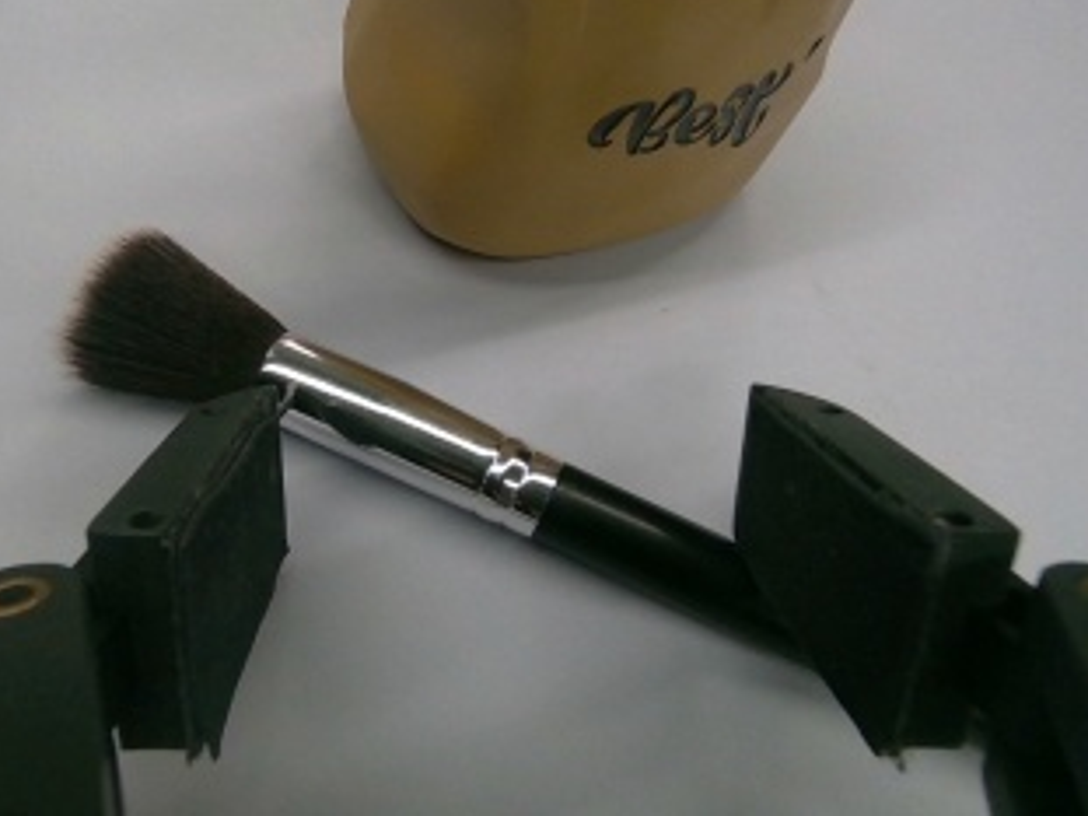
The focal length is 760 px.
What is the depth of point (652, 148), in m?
0.117
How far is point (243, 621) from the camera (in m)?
0.079
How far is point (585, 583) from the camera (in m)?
0.111
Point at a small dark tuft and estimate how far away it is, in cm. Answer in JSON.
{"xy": [169, 334], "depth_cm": 11.2}
